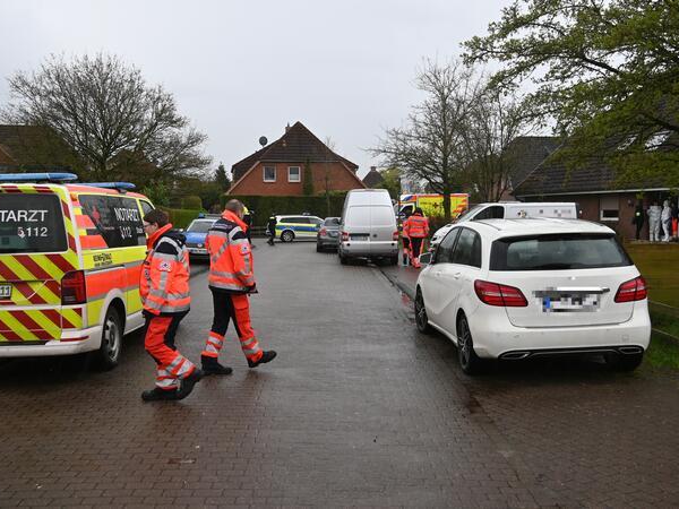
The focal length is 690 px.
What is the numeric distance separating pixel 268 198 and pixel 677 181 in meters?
40.0

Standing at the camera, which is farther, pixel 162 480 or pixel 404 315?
pixel 404 315

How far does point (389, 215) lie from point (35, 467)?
1695cm

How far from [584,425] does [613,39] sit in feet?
21.5

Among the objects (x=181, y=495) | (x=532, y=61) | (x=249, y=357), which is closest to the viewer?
(x=181, y=495)

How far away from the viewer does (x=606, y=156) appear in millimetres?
12235

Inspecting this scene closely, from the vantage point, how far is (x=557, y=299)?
6420 millimetres

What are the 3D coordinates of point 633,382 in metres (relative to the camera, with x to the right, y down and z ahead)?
(2.82, 1.23, 6.71)

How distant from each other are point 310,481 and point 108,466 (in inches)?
53.5

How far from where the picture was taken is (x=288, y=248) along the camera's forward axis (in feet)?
104

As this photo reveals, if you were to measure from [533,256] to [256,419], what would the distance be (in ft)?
10.00

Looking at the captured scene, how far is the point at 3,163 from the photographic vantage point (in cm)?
4532

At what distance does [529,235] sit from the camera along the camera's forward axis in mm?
6733

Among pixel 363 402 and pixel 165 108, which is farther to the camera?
pixel 165 108

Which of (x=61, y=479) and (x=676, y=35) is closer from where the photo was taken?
(x=61, y=479)

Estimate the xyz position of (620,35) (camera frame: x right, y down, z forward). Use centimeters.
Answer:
(395, -308, 981)

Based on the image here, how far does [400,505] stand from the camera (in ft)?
12.9

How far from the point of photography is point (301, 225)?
1521 inches

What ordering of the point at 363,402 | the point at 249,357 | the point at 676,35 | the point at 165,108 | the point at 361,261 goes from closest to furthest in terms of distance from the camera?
the point at 363,402 < the point at 249,357 < the point at 676,35 < the point at 361,261 < the point at 165,108

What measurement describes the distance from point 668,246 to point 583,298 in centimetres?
398

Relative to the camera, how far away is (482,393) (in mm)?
6363

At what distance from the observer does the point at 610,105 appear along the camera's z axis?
1087 cm

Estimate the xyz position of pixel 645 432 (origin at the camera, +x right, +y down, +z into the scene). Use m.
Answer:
(2.30, 1.34, 5.25)
